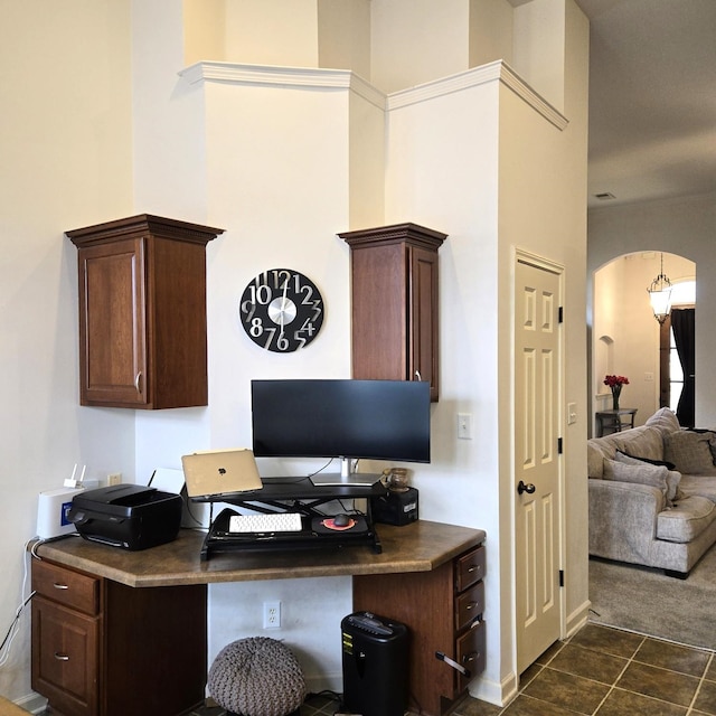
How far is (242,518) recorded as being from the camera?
252 centimetres

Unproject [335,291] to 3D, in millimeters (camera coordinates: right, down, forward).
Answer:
(-106, -309, 2932)

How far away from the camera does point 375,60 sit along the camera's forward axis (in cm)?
346

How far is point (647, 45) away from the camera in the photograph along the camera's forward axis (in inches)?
155

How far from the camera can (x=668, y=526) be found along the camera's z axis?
4.36 m

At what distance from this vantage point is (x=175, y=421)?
9.70ft

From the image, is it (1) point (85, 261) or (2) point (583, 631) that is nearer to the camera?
(1) point (85, 261)

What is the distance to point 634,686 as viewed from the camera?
2.95 metres

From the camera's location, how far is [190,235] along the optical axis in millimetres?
2750

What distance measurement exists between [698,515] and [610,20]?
3306 mm

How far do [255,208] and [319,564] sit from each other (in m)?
1.57

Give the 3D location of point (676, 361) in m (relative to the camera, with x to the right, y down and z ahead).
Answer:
(4.78, 0.06, 9.49)

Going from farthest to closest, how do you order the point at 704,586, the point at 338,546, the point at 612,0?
the point at 704,586 > the point at 612,0 > the point at 338,546

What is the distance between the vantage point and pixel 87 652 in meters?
2.42

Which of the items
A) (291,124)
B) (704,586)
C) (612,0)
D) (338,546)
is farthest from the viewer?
(704,586)

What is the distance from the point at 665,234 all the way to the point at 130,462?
6516mm

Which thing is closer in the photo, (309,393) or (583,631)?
(309,393)

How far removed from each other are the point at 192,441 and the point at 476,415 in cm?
130

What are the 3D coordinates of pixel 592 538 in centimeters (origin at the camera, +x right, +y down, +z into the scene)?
(173, 133, 467)

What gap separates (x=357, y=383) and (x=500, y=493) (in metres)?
0.81

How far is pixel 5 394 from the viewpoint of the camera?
262 centimetres

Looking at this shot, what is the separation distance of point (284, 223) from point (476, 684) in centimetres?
226
